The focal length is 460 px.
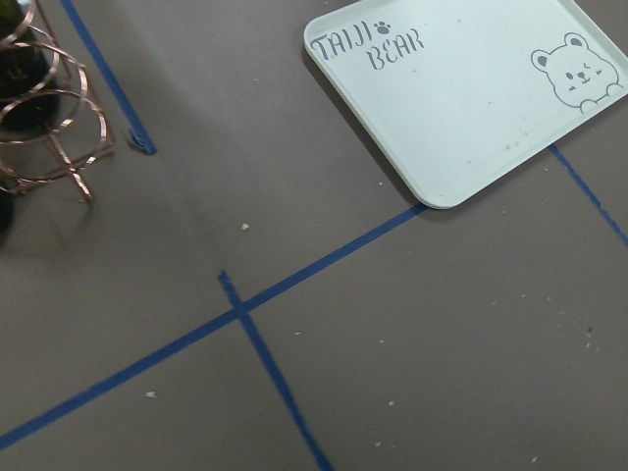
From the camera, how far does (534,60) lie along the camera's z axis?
57.2cm

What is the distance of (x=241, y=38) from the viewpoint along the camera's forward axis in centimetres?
50.4

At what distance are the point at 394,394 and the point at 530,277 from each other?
19.1 centimetres

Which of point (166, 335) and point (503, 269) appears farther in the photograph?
point (503, 269)

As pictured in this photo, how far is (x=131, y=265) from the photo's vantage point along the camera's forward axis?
39.7 centimetres

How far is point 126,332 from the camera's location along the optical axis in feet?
1.24

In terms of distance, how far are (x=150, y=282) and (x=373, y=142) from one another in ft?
0.87

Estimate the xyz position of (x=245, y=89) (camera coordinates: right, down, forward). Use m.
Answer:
(-0.072, -0.157, 0.482)

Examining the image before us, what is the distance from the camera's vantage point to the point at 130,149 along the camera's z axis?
0.43 meters

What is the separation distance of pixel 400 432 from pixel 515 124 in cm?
36.7

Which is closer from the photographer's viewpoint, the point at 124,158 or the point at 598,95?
the point at 124,158

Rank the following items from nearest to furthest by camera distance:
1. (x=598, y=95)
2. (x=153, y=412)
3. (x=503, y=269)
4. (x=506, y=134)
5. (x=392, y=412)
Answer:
(x=153, y=412), (x=392, y=412), (x=503, y=269), (x=506, y=134), (x=598, y=95)

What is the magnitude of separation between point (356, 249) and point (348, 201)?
5.1 centimetres

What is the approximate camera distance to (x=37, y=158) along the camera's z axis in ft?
1.35

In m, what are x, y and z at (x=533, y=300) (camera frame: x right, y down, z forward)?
(0.220, 0.063, 0.458)

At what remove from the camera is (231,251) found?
41.8 cm

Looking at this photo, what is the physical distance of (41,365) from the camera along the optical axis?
358 mm

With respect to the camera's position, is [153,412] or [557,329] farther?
[557,329]

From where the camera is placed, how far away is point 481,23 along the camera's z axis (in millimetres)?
581

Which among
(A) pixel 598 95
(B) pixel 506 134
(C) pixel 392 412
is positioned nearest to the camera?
(C) pixel 392 412

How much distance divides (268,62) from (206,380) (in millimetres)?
335

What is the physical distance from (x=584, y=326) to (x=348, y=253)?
25.1 cm

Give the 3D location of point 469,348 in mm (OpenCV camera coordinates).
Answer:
(145, 104, 428)
